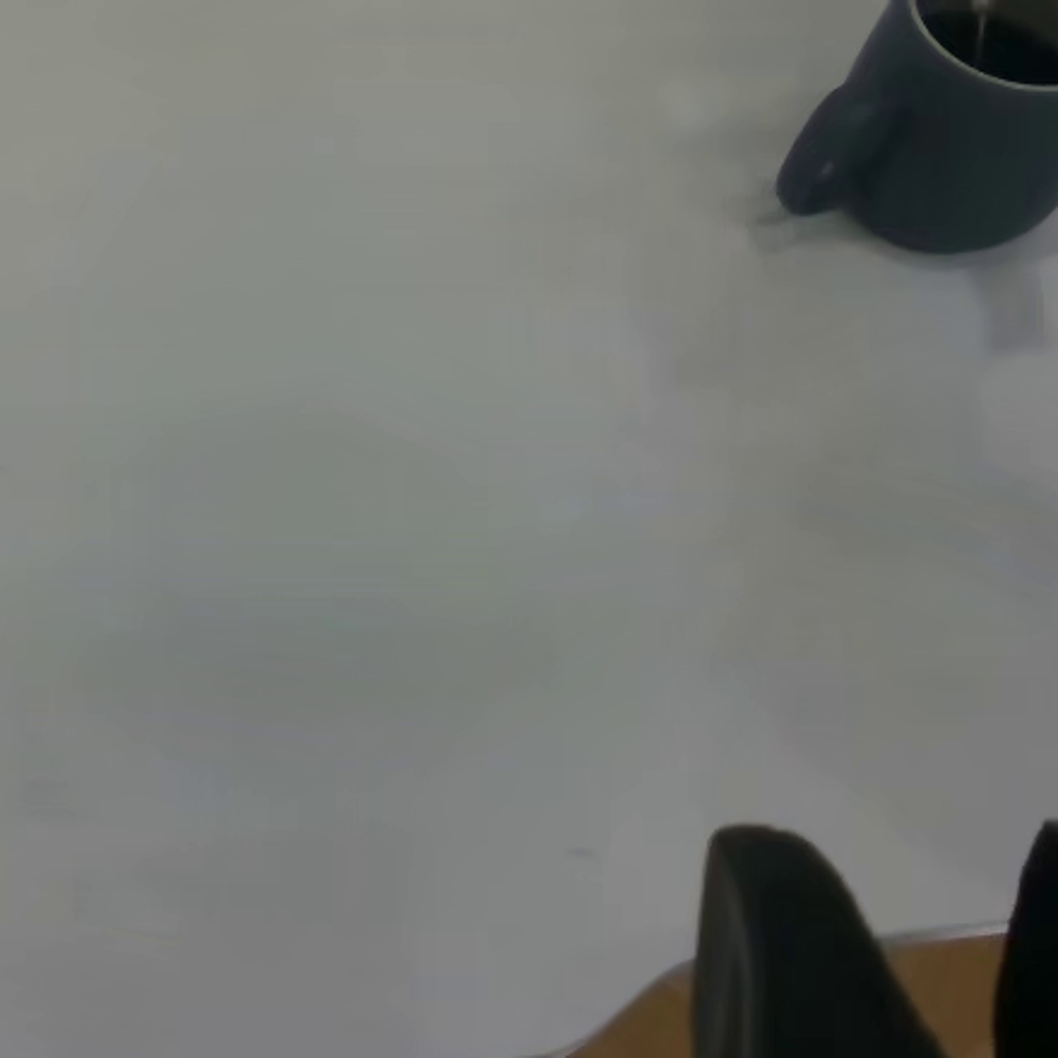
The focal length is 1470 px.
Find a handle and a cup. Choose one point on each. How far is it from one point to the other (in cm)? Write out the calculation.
Handle: at (845, 133), depth ≈ 52.9 cm
Cup: at (955, 133), depth ≈ 52.0 cm
Offset in the image plane ≈ 3.6 cm
Depth offset = 52.9 − 52.0 = 0.9 cm
Distance = √(offset in the image plane² + depth offset²) = √(3.6² + 0.9²) = 3.7 cm
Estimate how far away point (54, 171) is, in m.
0.596
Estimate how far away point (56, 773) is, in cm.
48.4
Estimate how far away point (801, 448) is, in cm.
53.7
